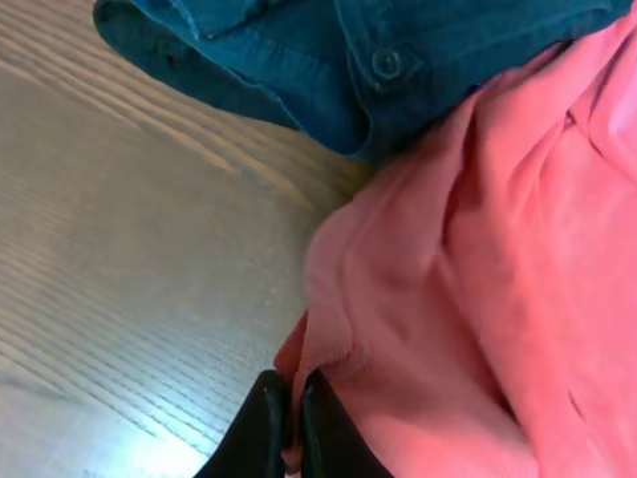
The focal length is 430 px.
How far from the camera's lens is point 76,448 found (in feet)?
0.864

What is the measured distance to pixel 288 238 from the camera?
0.995 ft

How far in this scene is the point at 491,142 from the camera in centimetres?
26.1

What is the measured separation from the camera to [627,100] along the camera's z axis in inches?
11.58

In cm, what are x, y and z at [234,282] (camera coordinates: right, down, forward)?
(-5.8, 3.0, 29.4)

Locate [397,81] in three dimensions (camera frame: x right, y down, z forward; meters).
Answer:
(0.039, -0.079, 0.218)

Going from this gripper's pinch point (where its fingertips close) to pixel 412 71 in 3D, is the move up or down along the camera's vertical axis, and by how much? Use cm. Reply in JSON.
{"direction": "up", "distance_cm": 11.9}

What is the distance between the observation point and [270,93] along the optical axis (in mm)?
236

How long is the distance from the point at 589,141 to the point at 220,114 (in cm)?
25.1

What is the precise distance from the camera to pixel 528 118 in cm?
26.5

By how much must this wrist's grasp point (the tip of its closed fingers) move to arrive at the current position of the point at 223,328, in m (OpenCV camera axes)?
(-0.058, 0.027, 0.193)

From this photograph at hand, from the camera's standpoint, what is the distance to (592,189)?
28.9 centimetres

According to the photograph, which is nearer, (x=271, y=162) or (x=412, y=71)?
(x=412, y=71)

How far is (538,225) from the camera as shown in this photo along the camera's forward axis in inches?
10.90

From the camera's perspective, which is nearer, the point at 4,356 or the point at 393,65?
the point at 393,65

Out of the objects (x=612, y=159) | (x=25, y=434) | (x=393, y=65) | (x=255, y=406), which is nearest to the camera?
(x=255, y=406)

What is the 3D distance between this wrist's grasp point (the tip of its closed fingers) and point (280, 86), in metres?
0.182

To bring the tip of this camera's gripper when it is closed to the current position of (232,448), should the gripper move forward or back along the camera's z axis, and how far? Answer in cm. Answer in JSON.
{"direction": "back", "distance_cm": 3.5}

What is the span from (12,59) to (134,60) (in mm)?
93

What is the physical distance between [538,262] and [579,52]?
12.9 centimetres

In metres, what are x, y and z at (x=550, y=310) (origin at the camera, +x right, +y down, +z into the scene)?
(0.141, 0.043, 0.270)

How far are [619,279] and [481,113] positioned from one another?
14.2 cm

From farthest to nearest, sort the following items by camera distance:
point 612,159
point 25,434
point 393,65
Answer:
point 612,159 → point 25,434 → point 393,65

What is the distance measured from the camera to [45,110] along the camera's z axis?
0.972 feet

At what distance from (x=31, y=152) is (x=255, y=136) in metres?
0.158

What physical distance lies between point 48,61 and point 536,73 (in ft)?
1.086

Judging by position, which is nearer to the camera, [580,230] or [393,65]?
[393,65]
